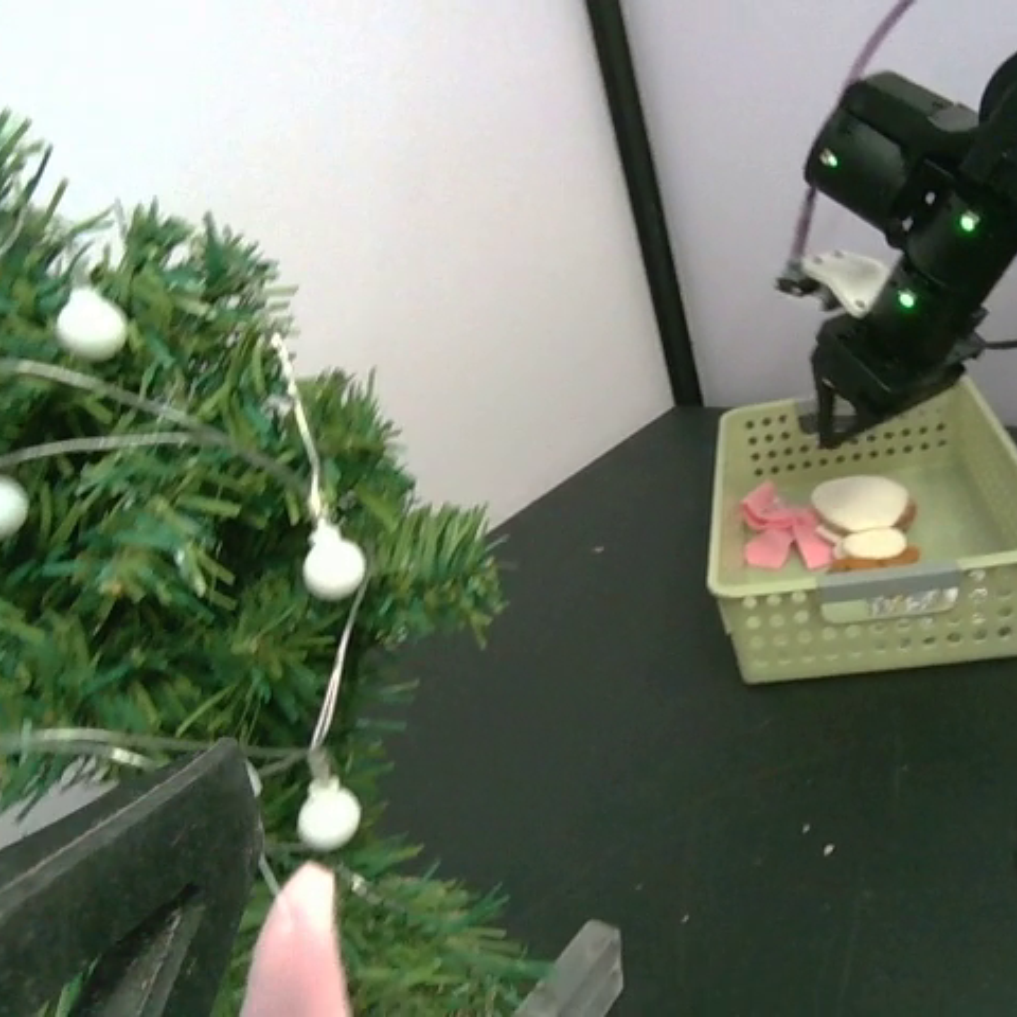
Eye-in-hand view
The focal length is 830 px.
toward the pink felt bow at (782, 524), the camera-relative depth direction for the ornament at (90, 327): farther
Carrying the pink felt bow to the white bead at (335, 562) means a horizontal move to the left in the frame.
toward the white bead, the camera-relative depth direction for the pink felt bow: closer
